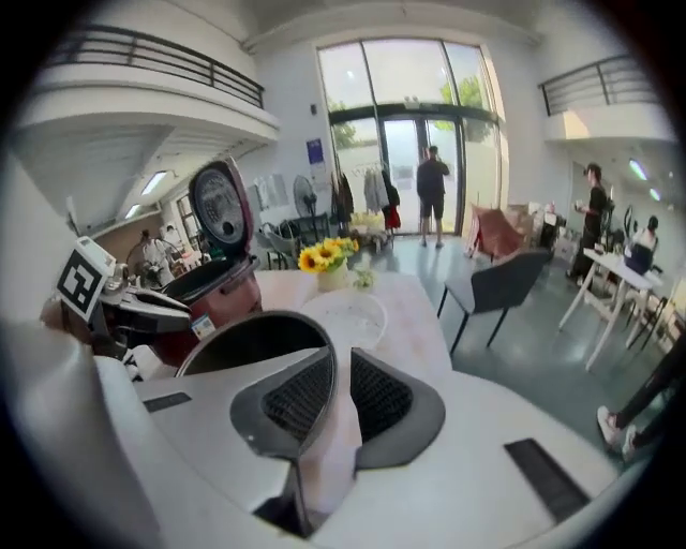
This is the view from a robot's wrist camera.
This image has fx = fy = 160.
The direct distance between the surface at [463, 344] and the surface at [426, 368] works out to 117 centimeters.
The straight-line distance between the surface at [324, 262] and the surface at [383, 164] is 317 centimeters.
Out of the surface at [383, 164] and the surface at [426, 368], the one further from the camera is the surface at [383, 164].
The range from the camera to the surface at [341, 221] is 296 centimeters.
